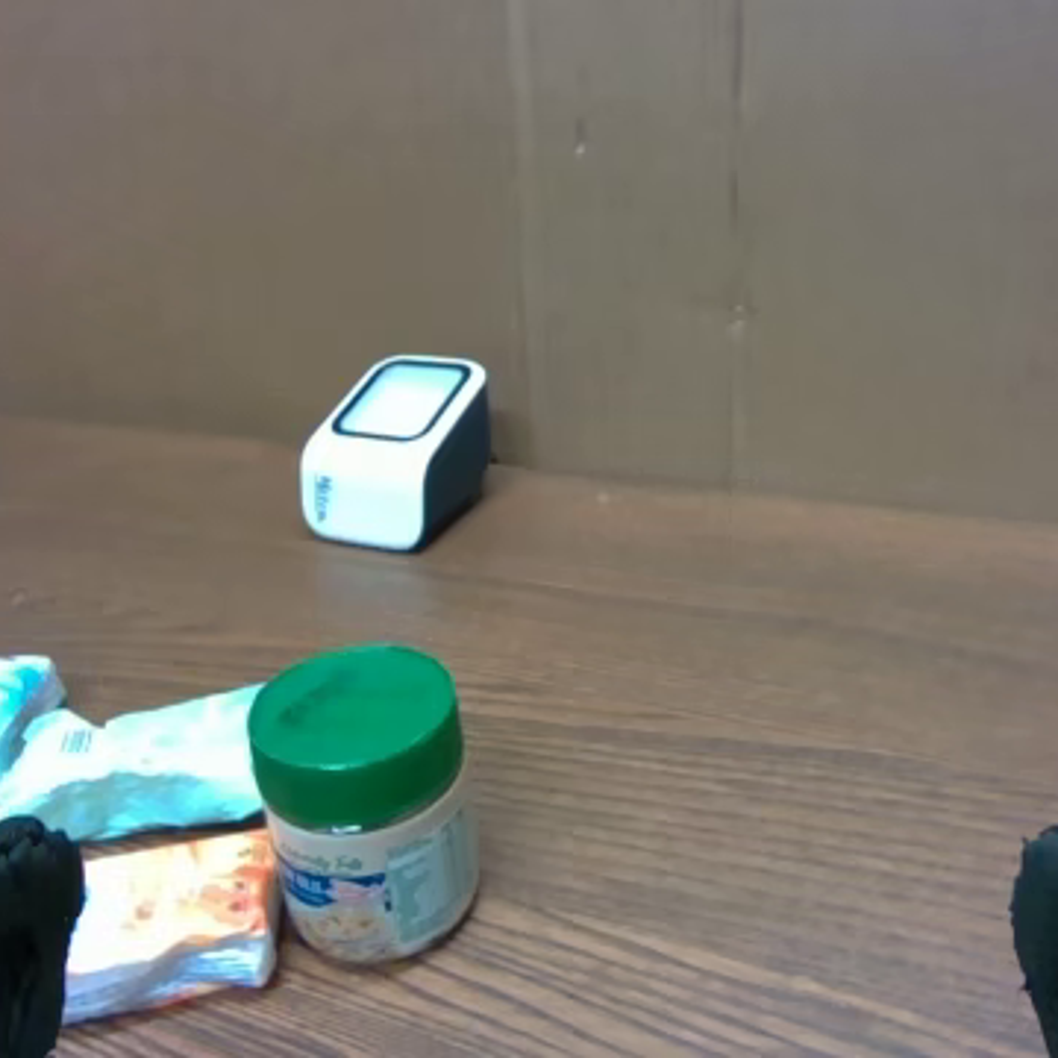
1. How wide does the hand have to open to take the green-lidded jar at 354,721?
6.0 cm.
